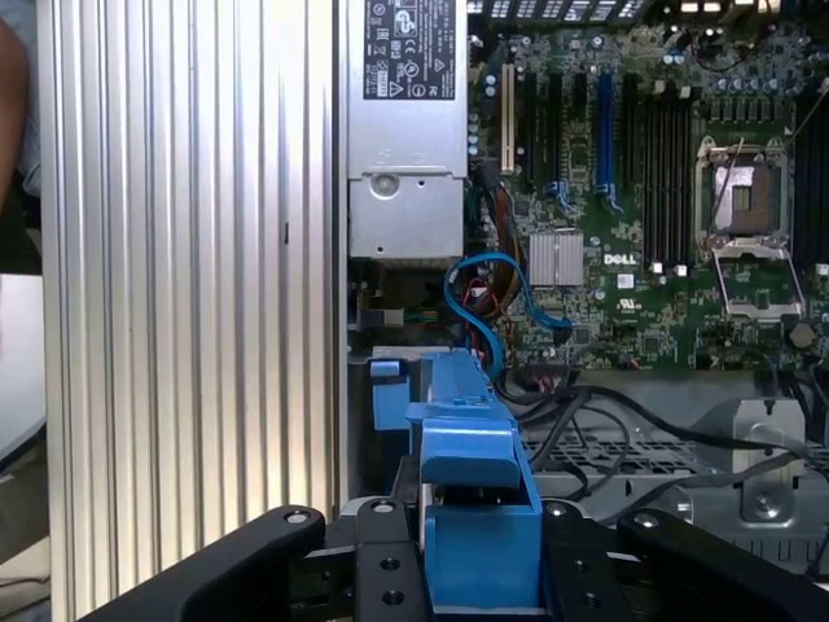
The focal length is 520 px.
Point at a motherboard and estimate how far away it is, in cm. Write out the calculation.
Location: (661, 154)
Edge pixels: (648, 26), (648, 368)
Apparent size = 368 - 26 = 342 px
Actual size ≈ 28.1 cm
Depth = focal length * actual size / apparent size = 520 * 28.1 / 342 = 42.7 cm
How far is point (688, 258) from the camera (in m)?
0.42
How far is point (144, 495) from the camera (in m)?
0.45
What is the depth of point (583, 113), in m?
0.42
